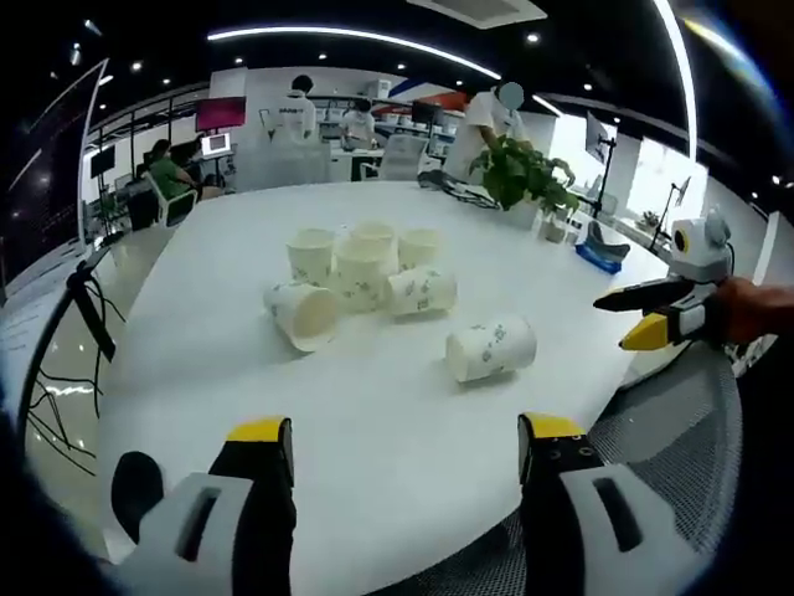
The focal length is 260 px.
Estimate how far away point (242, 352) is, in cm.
26.5
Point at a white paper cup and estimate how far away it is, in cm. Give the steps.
Location: (417, 291)
Edge pixels: (385, 294), (455, 286)
Size in the image = √((455 − 385)² + (294 − 286)²) = 70 px
Physical size ≈ 9.2 cm
Distance = focal length × physical size / size in the image = 260 × 9.2 / 70 = 34.2 cm
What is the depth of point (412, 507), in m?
0.159
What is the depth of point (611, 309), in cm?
25.3
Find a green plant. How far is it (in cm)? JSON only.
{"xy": [516, 173], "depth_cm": 68.8}
